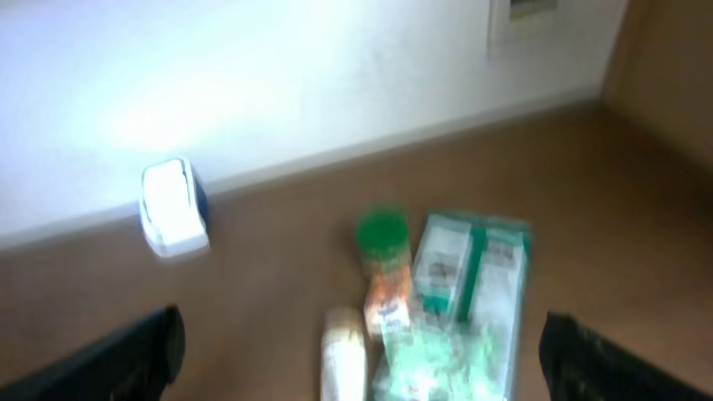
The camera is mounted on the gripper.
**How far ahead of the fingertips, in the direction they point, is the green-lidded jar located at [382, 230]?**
The green-lidded jar located at [382, 230] is 317mm ahead.

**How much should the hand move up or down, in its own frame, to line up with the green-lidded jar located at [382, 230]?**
The gripper should go 147mm down.

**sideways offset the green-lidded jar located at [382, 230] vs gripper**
I'd say 34mm to the right.

